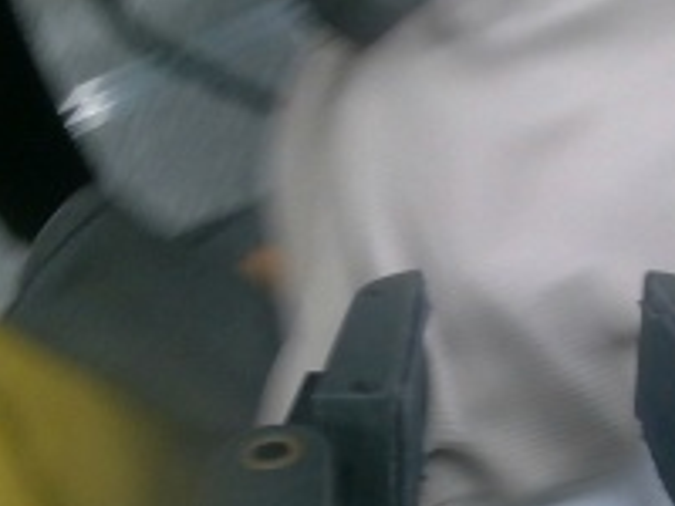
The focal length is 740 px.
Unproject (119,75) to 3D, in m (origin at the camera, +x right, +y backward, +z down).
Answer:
(-0.379, -1.416, -0.315)

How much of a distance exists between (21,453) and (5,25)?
0.768ft

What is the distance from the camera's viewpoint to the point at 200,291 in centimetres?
25.1

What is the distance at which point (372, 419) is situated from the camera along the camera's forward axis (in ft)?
0.237

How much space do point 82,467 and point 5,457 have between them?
2.1 centimetres

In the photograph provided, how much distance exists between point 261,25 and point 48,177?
3.397 feet

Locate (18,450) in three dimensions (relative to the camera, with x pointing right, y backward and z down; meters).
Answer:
(-0.080, -0.201, 0.051)

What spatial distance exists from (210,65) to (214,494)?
53.54 inches

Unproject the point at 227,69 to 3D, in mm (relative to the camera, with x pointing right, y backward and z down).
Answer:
(-182, -1342, -318)

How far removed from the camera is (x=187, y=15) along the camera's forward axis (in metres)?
1.456

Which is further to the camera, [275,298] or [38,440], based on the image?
[275,298]

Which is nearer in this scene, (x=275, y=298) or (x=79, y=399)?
(x=79, y=399)

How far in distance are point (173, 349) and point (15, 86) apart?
8.10 inches

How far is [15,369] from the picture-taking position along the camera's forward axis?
22.5cm

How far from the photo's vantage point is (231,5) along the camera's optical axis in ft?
4.709

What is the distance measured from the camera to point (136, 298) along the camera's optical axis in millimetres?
254

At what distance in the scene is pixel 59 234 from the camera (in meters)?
0.282

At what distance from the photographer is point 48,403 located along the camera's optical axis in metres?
0.212

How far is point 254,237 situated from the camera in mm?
268

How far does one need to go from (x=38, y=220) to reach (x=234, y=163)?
80.3 cm
